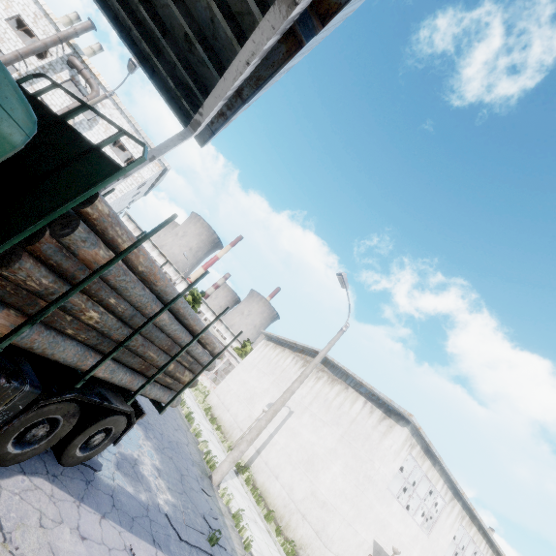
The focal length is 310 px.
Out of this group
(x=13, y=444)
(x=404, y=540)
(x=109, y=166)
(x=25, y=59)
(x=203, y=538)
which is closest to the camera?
(x=109, y=166)

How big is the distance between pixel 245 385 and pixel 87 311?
2342 cm

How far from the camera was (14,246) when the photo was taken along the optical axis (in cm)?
332

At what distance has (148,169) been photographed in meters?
26.1

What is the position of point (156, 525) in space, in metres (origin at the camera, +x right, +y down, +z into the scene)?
(-2.73, 5.57, 7.30)

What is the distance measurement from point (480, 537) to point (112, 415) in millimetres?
25893

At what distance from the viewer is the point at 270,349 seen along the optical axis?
27983 mm

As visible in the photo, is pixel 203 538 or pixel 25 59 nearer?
pixel 203 538

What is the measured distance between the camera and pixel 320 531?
1443 cm

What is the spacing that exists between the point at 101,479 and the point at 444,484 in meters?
18.7

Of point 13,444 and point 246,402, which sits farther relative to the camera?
point 246,402

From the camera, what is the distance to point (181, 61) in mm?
8357

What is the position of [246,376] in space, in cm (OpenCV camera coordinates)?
(-265, 836, 2692)

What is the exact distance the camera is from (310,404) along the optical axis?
67.0 ft

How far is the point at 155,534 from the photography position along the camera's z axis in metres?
7.01

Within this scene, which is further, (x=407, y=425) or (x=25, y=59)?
(x=25, y=59)

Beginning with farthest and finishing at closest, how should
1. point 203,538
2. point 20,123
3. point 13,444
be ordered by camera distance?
point 203,538
point 13,444
point 20,123

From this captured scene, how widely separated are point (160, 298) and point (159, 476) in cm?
703

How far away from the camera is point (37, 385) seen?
4409mm

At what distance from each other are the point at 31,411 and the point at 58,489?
1980 mm

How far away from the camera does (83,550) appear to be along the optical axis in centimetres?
503

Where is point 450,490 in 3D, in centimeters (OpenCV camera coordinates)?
(1009, 1235, 1825)

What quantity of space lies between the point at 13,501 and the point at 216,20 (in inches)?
380
